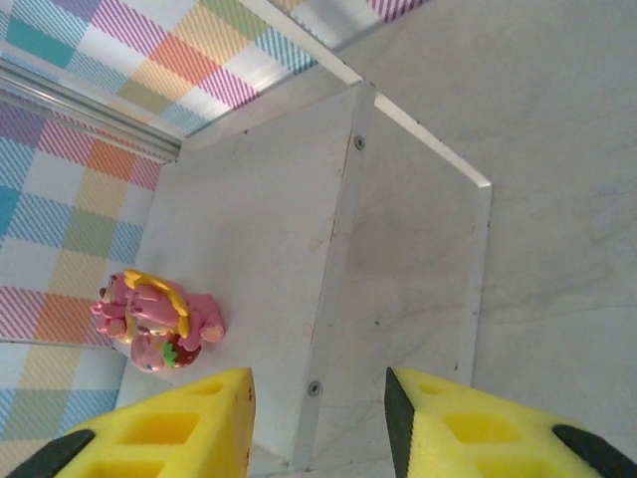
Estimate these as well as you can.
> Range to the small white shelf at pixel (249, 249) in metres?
0.252 m
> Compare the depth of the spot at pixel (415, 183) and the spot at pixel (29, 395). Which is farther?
the spot at pixel (29, 395)
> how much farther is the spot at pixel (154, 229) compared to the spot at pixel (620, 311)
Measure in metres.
0.157 m
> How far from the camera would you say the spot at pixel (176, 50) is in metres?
0.604 m
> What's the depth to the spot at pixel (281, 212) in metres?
0.237 m
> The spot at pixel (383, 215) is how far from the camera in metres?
0.394 m
